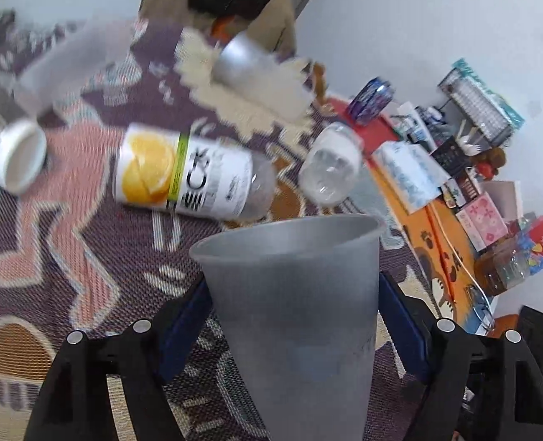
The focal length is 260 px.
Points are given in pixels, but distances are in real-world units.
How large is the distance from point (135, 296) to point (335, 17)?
162.0 cm

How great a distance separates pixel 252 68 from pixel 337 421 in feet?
1.30

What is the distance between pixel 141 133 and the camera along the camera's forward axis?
0.541 feet

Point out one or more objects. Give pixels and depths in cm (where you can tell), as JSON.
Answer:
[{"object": "patterned mat", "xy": [83, 240], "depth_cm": 16.6}, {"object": "orange-label bottle", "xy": [184, 170], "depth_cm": 17.7}, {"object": "clear bottle", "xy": [330, 165]}, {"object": "white-rimmed grey cup", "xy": [5, 136]}, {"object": "frosted grey plastic cup", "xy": [296, 316], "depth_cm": 7.6}]

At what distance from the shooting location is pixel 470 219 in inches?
21.42

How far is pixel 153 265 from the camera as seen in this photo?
0.19 m

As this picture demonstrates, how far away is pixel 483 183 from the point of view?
1.890 ft

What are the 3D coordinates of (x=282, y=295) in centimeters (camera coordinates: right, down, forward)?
(0.3, 2.2, 7.4)

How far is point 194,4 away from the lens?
0.62 m

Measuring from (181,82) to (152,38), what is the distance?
0.368ft

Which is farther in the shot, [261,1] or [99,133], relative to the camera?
[261,1]

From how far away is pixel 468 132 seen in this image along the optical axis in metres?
0.55

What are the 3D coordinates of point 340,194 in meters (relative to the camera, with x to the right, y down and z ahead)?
(0.083, -0.031, 0.299)

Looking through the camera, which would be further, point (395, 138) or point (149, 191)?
point (395, 138)

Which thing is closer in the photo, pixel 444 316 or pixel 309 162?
pixel 309 162

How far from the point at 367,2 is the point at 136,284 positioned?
151.7cm

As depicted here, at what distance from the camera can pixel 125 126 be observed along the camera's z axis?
0.24 m

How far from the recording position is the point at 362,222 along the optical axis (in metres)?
0.11
